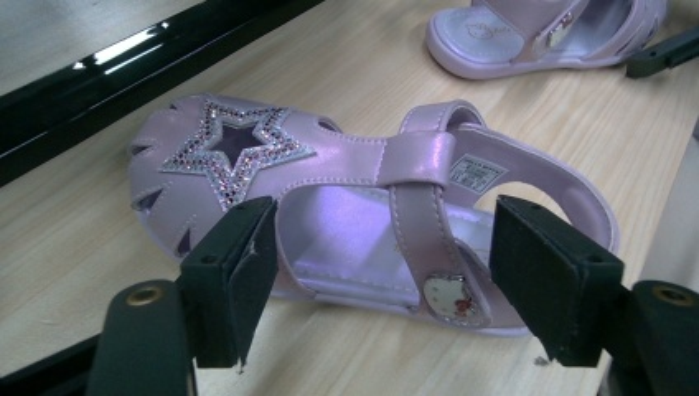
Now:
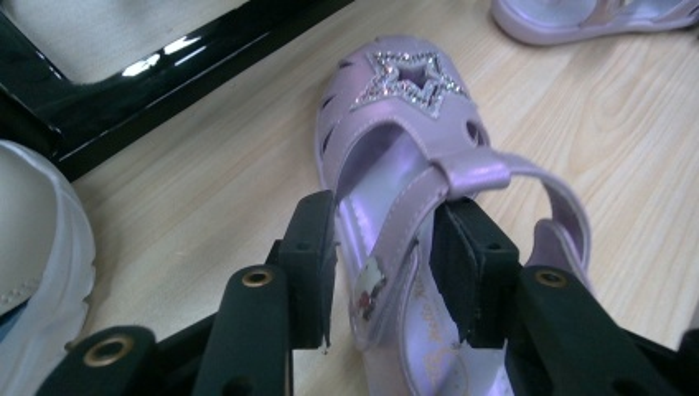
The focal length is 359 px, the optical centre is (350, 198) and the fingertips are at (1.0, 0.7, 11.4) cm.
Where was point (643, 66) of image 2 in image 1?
[573, 103]
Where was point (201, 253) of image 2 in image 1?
[77, 319]
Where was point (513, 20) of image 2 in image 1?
[446, 54]
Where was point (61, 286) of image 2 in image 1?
out of view
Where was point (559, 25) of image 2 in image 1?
[490, 61]
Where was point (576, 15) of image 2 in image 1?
[507, 51]
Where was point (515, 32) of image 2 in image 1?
[448, 65]
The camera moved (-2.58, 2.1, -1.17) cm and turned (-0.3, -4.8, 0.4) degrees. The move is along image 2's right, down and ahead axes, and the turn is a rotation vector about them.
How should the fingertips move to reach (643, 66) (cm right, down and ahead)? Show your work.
Match in image 1: (573, 103)
Lens distortion: small
Corrected for the turn = (573, 103) rotated by (0.3, 4.8, -0.4) degrees = (617, 94)
Disparity in y = 94 - 66 = 28 px
Pixels from centre = 94 - 198 = -104 px
Depth = (focal length · move down - pixels from centre · move ahead) / disparity = (359 · 2.1 - (-104) · (-1.17)) / 28 = (753.9 - 121.68) / 28 = 632.22 / 28 = 22.6 cm
Right of the camera ≈ 18.7 cm
Down from the camera ≈ -8.4 cm
From the fingertips = (right, down, depth) - fingertips = (18.7, -8.4, 22.6) - (1.0, 0.7, 11.4) = (17.7, -9.1, 11.2) cm
Between the fingers? no
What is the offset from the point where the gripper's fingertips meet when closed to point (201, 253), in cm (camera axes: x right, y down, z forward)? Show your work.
Match in image 1: (77, 319)
Lens distortion: small
Corrected for the turn = (77, 319) rotated by (0.3, 4.8, -0.4) degrees = (123, 312)
Disparity in x = 123 - 201 = -78 px
Pixels from centre = 123 - 350 = -227 px
Depth = (focal length · move right - pixels from centre · move ahead) / disparity = (359 · (-2.58) - (-227) · (-1.17)) / (-78) = (-926.22 - 265.59) / (-78) = -1191.81 / (-78) = 15.3 cm
Right of the camera = (x - centre x) · depth / focal length = (201 - 350) · 15.3 / 359 = -6.4 cm
Down from the camera = (y - centre y) · depth / focal length = (253 - 198) · 15.3 / 359 = 2.3 cm
From the fingertips = (right, down, depth) - fingertips = (-6.4, 2.3, 15.3) - (1.0, 0.7, 11.4) = (-7.4, 1.6, 3.9) cm
Between the fingers? no
